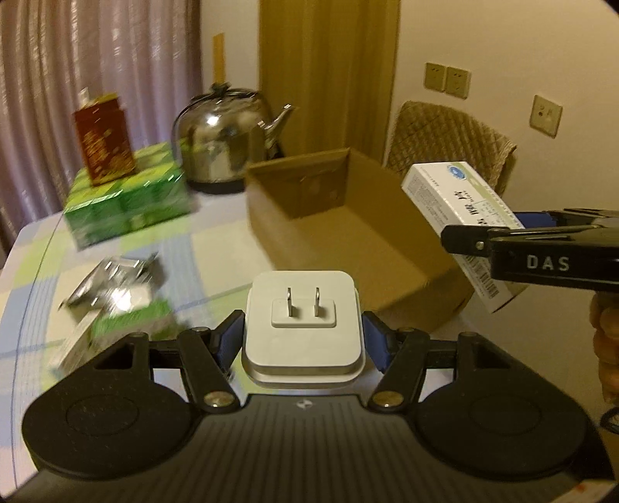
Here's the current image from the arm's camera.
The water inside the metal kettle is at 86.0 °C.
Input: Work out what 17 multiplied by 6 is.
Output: 17 multiplied by 6 is 102.
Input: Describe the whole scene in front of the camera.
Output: A table covered with a pastel checked cloth holds an open cardboard box, a shiny metal kettle and several packages. Black gripper jaws in the foreground hold a white plug adapter, while another gripper on the right holds a white carton. A curtain, a wooden panel and wall sockets are visible in the background.
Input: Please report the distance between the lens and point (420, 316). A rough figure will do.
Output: 29 cm
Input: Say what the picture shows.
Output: The picture shows two grippers holding items near an open cardboard box on a cloth-covered table.
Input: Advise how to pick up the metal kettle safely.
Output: Lift it upright by the handle.
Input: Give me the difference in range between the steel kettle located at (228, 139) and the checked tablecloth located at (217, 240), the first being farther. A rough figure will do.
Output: 9 cm
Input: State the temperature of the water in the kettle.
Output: The water in the kettle is at 86.0 °C.
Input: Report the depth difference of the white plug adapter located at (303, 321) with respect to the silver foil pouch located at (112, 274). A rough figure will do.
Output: -24 cm
